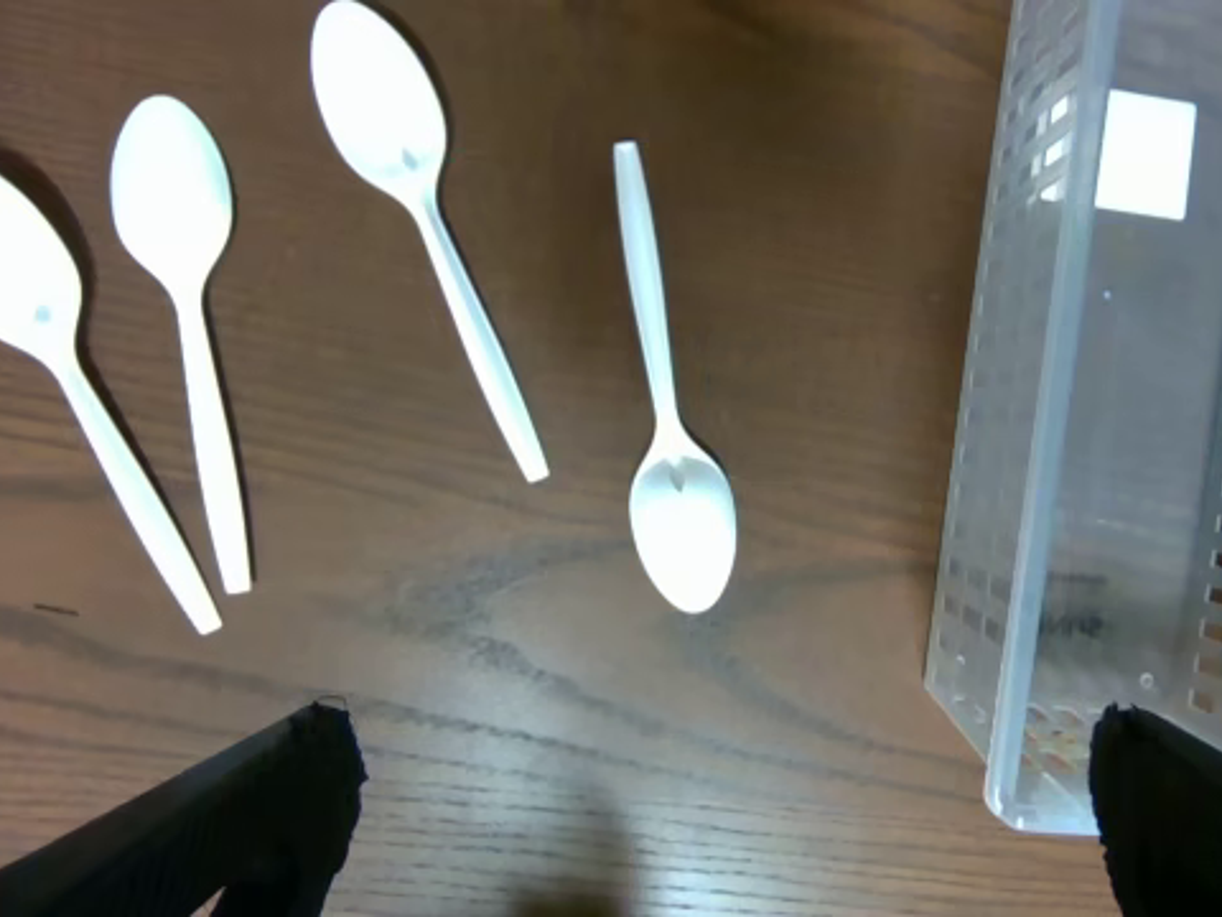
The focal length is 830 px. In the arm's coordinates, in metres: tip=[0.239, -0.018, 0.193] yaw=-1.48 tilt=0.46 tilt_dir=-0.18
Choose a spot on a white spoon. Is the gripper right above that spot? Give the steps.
White spoon: at (686, 523)
Spot straight below the gripper: (639, 544)
Error right in the image ≈ 0.017 m
Error up in the image ≈ 0.008 m
Image right, in the arm's axes = (cos(yaw), sin(yaw)) = (cos(-1.48), sin(-1.48)) = (0.091, -0.996)
Image up, in the arm's axes = (-sin(yaw), cos(yaw)) = (0.996, 0.091)
Move = error right × image right + error up × image up = 0.017 × (0.091, -0.996) + 0.008 × (0.996, 0.091) = (0.010, -0.016) m
Goal = tip + move = (0.239, -0.018) + (0.010, -0.016) = (0.249, -0.034) m
Length of the move = √(0.010² + (-0.016)²) = 0.019 m
Lined up (within 0.02 m)? 0.019 < 0.02, so yes
